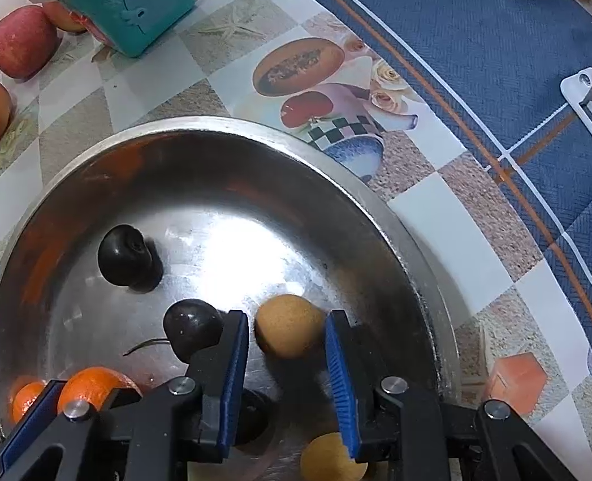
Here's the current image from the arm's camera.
depth reading for the spot at x=402, y=237 (millimeters) = 111
depth reading for the longan @ x=289, y=326 (millimeters) = 112
depth reading for the spot at x=569, y=200 (millimeters) = 132
depth reading for the spot at x=406, y=450 (millimeters) = 59
depth reading for the spot at x=362, y=155 (millimeters) = 155
